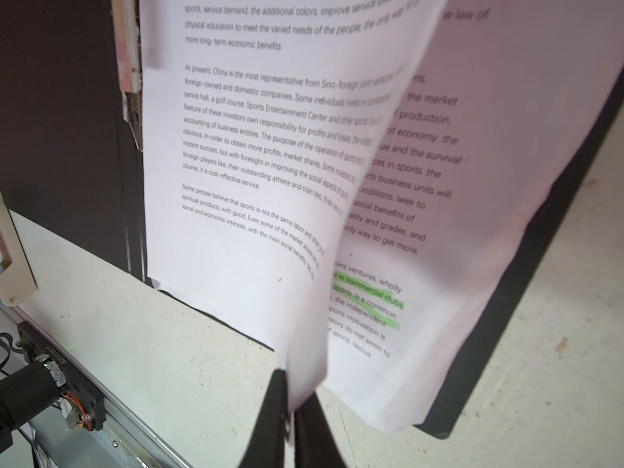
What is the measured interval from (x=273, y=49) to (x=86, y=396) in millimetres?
443

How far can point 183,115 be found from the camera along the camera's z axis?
153 mm

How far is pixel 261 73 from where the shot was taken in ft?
0.42

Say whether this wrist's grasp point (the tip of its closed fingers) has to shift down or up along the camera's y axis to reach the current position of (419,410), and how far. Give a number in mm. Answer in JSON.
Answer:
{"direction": "down", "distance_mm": 40}

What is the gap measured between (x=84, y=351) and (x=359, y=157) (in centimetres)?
40.4

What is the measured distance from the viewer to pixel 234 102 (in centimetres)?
13.8

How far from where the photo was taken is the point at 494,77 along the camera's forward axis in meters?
0.10

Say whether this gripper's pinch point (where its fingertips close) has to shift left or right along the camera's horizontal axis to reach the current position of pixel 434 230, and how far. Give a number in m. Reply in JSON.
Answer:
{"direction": "right", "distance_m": 0.064}

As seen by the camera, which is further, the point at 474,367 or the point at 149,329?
the point at 149,329

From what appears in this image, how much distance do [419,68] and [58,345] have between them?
0.52 meters

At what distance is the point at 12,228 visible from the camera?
294 millimetres

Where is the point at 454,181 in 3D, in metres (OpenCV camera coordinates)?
(0.058, -0.020, 0.113)

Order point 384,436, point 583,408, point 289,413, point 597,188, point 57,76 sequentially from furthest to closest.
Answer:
point 57,76 > point 384,436 > point 583,408 > point 597,188 > point 289,413

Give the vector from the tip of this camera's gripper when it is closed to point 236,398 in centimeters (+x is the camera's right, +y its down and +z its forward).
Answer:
(-5.2, 7.8, 11.8)

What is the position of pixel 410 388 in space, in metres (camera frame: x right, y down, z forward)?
(0.052, 0.078, 0.147)

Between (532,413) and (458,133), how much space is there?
123mm

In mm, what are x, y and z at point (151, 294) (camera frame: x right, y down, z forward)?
(-143, 50, 220)

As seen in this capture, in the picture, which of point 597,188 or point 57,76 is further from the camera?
point 57,76

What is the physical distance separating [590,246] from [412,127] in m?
0.07

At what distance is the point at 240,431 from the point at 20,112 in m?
0.34

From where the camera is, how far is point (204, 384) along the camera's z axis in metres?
0.22

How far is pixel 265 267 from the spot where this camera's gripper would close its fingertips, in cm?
7.6

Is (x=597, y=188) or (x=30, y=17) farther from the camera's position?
(x=30, y=17)

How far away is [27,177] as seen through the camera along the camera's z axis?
0.807ft

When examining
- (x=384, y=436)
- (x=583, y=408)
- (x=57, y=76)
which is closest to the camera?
(x=583, y=408)

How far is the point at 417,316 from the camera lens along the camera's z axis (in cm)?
13.4

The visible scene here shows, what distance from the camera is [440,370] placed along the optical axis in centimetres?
13.8
